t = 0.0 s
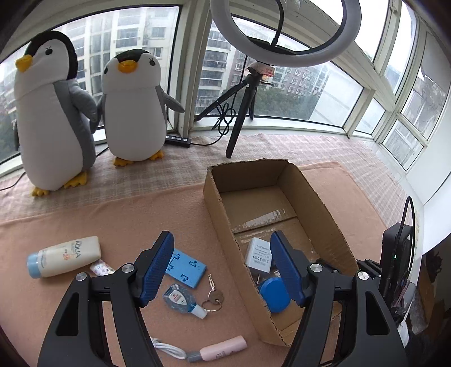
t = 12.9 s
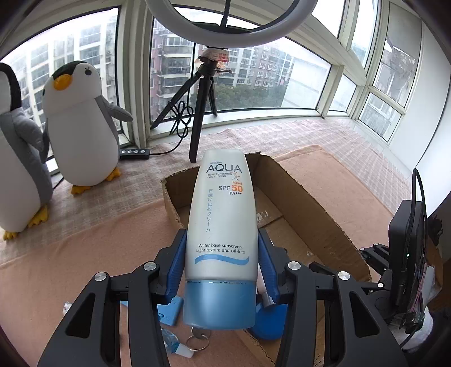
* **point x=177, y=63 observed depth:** 298 mm
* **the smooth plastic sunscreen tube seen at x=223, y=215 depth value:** 100 mm
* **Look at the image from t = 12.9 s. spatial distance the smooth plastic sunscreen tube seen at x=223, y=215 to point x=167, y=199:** 98 mm
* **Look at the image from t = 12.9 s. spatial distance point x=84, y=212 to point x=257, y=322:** 275 mm
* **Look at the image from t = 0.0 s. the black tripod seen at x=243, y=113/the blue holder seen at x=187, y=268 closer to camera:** the blue holder
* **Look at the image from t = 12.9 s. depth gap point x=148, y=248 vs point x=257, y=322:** 60 mm
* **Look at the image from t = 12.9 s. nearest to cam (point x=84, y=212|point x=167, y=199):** point x=167, y=199
